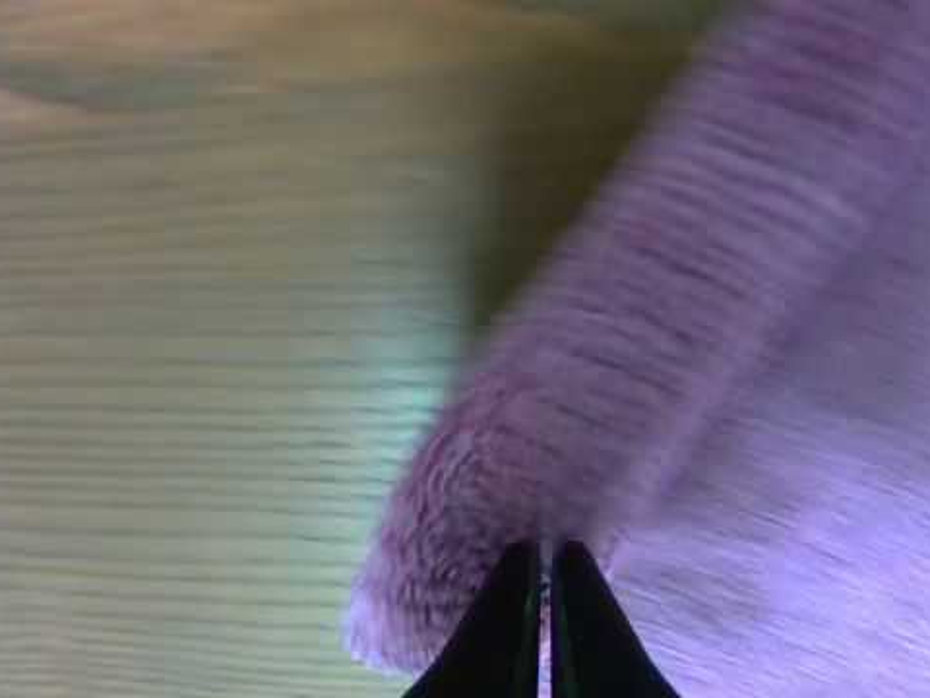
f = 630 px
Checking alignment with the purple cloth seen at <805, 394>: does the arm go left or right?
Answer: Right.
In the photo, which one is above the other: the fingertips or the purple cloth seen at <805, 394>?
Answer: The purple cloth seen at <805, 394>.
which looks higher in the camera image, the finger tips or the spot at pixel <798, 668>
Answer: The finger tips.
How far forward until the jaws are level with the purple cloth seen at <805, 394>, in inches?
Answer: Around 0.4 in.
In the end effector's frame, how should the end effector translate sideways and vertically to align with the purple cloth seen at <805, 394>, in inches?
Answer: 1.6 in right / 1.0 in up.
